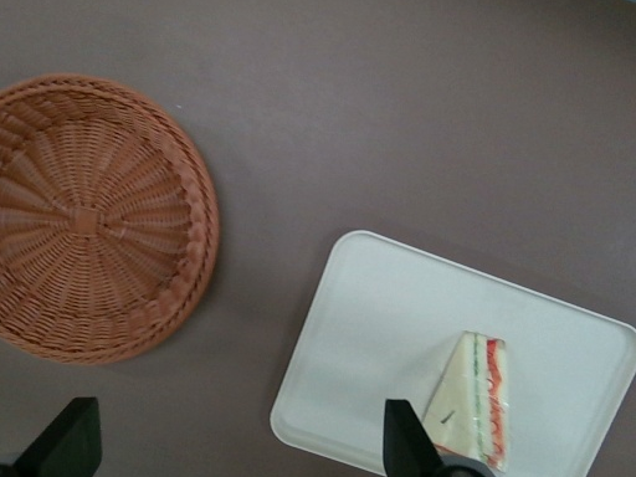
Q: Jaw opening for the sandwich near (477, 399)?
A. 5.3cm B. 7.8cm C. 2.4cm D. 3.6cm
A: B.
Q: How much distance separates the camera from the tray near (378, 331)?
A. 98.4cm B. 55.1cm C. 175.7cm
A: B.
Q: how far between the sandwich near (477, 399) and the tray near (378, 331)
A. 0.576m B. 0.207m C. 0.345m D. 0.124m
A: D.
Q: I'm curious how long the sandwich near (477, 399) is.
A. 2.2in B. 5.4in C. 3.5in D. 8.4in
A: B.
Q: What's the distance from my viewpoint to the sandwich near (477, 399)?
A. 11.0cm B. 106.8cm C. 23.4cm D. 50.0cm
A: D.
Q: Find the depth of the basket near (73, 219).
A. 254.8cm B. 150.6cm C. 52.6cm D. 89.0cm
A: C.
